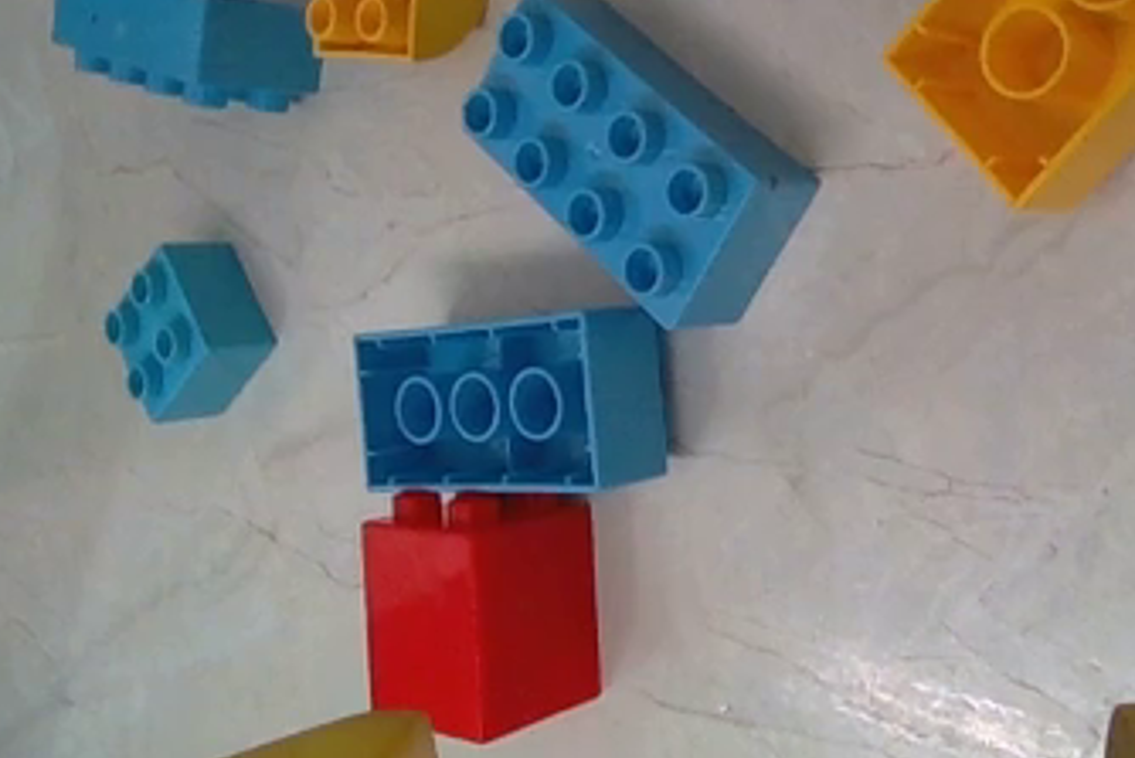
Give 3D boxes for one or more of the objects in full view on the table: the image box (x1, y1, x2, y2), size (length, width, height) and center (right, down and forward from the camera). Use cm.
- blue toy brick: [357, 309, 669, 493], [6.6, 3.2, 2.4], [-0.9, 0.4, 26.3] cm

